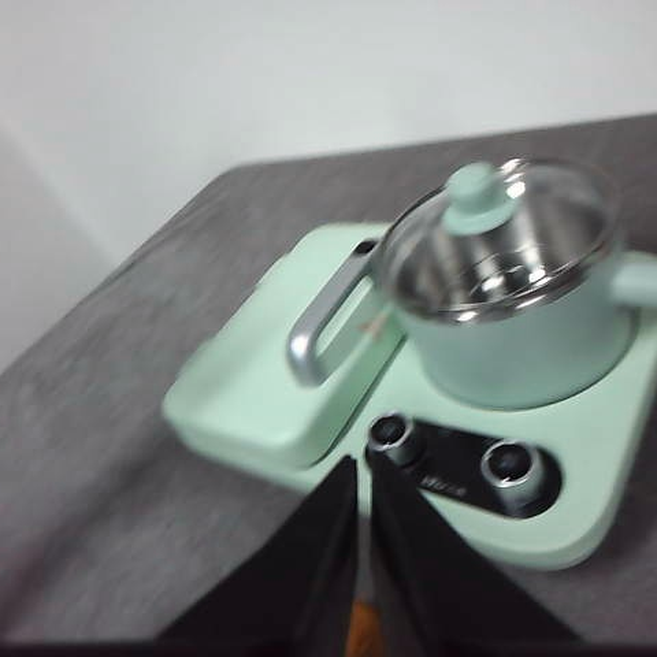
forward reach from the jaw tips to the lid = 31.5 cm
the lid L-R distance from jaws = 9.2 cm to the right
